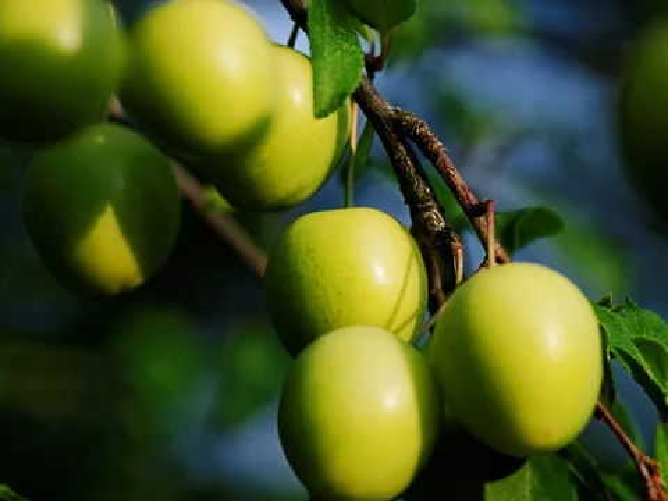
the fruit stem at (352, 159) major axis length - 1.9 cm
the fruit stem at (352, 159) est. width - 0.1 cm
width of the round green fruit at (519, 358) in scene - 2.9 cm
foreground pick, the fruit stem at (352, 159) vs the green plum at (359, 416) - the green plum
